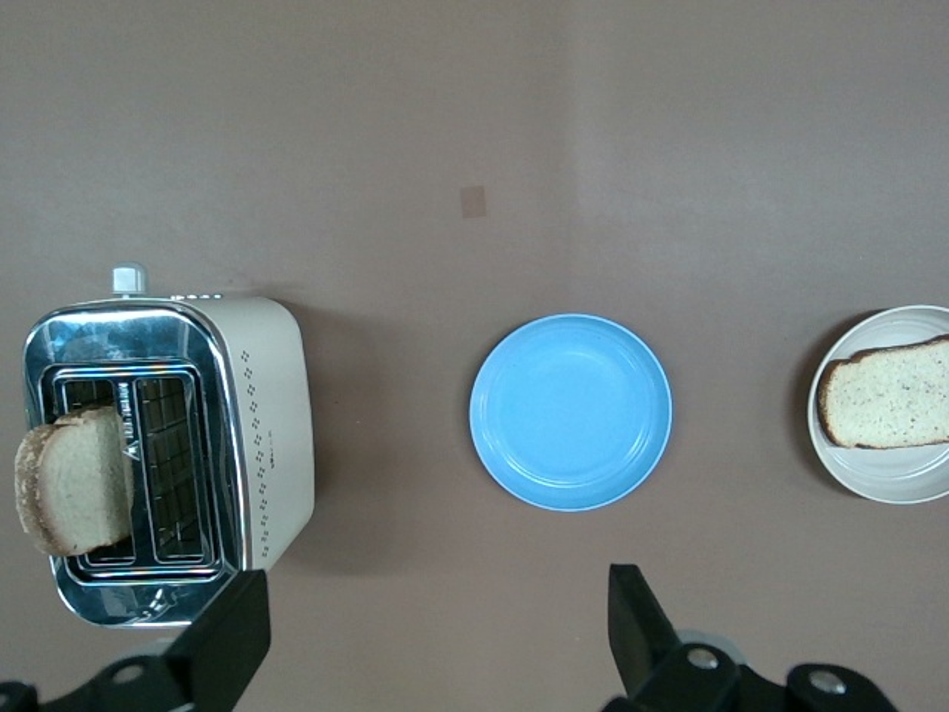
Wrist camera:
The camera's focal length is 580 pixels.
Moving the plate @ (571, 396) horizontally to reach the toaster: right or left?
=> Left
The toaster is the destination. Which way should the slice be pushed: left or right?
=> Left
Does the plate @ (571, 396) span less than 46 cm in width?
=> Yep
